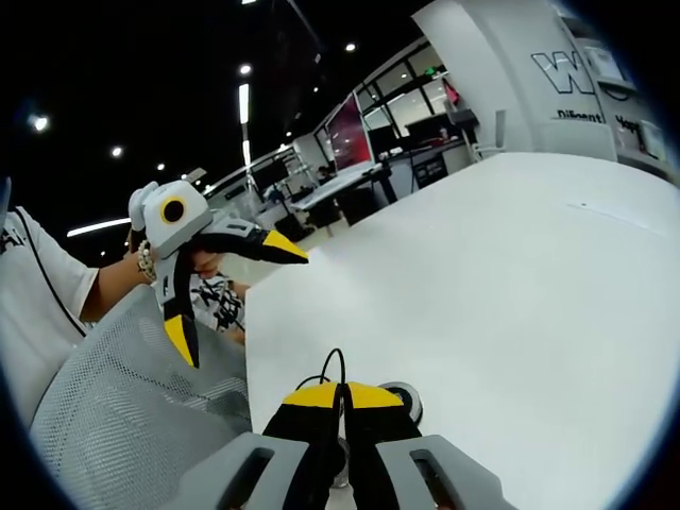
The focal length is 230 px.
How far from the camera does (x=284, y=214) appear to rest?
309.0 cm

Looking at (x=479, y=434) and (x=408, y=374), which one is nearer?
(x=479, y=434)

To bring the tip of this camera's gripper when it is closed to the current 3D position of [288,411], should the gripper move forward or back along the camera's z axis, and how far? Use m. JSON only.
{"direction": "back", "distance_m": 0.056}

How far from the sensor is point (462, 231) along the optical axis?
0.313m

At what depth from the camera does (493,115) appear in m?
1.193

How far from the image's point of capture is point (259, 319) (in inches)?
13.92

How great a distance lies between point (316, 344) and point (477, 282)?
0.194 m

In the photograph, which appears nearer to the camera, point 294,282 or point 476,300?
point 476,300

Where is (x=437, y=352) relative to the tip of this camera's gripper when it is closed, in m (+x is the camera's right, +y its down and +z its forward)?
(0.076, 0.010, 0.045)

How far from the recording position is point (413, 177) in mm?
1561

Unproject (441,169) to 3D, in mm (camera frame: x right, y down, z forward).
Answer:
(811, -813, 1603)

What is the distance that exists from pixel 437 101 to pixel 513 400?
3.163m

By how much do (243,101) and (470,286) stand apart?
3.285 m

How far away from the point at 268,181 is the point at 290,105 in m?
1.467

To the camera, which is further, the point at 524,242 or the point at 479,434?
the point at 524,242

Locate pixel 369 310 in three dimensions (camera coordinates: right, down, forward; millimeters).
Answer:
(30, 50, 259)

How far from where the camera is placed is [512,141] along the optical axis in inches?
45.72

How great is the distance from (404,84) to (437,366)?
346.6 cm

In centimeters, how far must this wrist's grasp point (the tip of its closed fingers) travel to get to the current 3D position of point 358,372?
7.3

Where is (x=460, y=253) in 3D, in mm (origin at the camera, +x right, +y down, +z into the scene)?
(156, -19, 270)

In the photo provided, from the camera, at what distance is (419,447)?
4.5cm

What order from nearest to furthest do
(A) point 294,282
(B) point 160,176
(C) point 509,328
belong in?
1. (C) point 509,328
2. (A) point 294,282
3. (B) point 160,176

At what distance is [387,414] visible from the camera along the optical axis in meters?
0.069

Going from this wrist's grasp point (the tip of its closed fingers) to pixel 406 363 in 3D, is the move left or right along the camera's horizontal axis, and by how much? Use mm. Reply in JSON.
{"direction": "right", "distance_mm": 50}

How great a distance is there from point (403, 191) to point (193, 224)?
1.613 meters

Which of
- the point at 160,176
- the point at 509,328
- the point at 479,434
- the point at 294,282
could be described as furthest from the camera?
the point at 160,176

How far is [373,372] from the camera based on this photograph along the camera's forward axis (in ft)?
0.600
